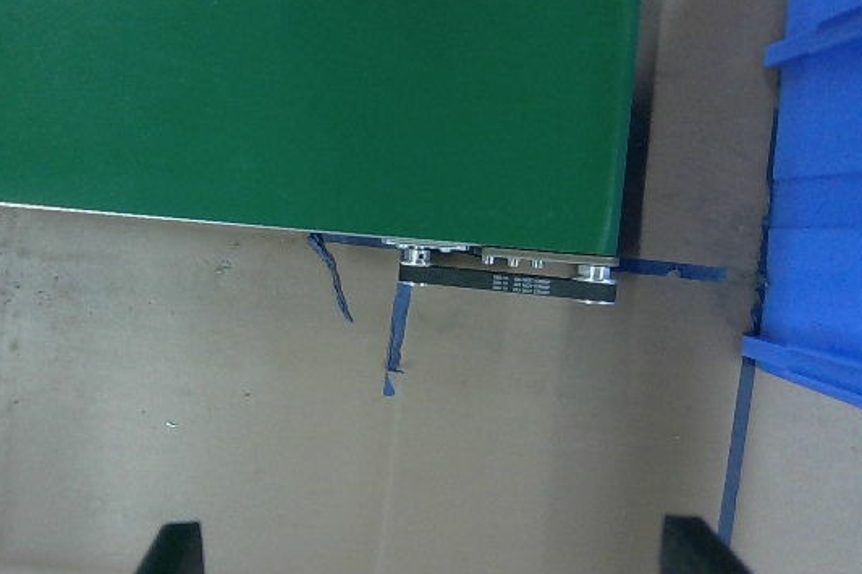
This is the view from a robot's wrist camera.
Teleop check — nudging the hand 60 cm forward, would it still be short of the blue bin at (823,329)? Nope.
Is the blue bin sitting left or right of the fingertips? Right.
